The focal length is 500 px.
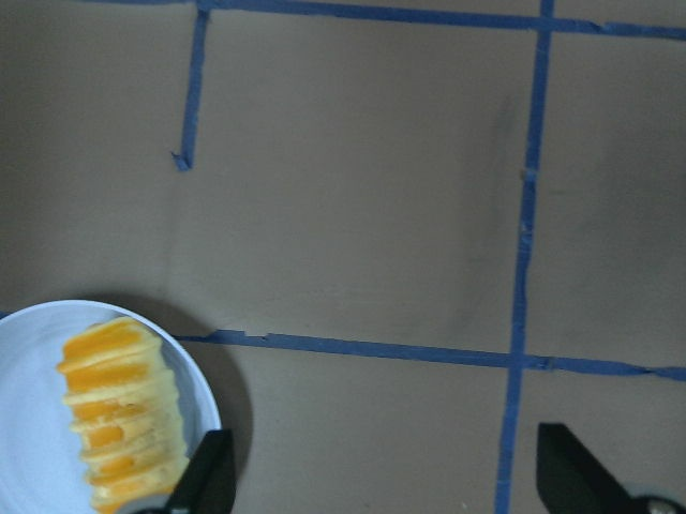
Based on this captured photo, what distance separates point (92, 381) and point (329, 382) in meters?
0.151

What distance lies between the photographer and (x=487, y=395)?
13.66 inches

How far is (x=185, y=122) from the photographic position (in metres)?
0.355

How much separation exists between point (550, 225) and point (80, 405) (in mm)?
328

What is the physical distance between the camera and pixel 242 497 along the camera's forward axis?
0.350 m

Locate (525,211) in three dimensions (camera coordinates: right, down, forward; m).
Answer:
(0.126, -0.032, 0.348)

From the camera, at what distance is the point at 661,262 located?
34.5cm

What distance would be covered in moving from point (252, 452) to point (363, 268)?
5.96 inches

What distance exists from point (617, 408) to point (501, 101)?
0.752 feet

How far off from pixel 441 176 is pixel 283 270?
0.424 feet

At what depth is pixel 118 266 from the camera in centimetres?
35.5

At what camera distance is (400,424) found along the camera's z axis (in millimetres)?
348

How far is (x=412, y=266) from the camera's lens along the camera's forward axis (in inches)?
13.76

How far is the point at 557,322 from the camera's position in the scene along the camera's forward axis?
0.347 m

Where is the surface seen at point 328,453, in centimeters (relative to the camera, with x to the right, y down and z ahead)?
(-1.2, 13.8, 34.9)

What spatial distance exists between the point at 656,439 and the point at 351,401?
0.214m

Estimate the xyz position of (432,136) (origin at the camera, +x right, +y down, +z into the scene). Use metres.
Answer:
(0.061, -0.085, 0.351)

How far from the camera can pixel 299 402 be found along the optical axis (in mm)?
350
